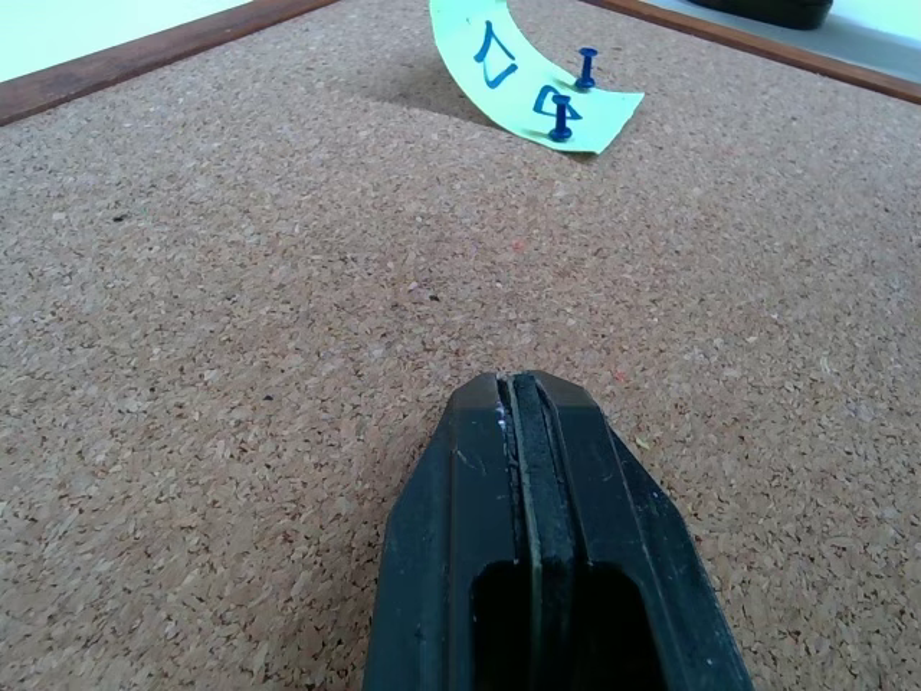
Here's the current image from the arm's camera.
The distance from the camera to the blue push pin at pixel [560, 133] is 182 mm.
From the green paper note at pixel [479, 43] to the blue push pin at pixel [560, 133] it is 45 mm.
